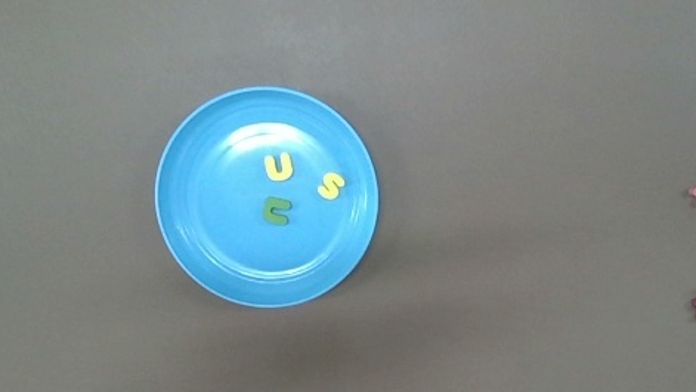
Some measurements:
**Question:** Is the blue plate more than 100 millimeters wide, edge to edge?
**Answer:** yes

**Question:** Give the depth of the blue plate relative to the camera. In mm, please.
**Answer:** 524 millimeters

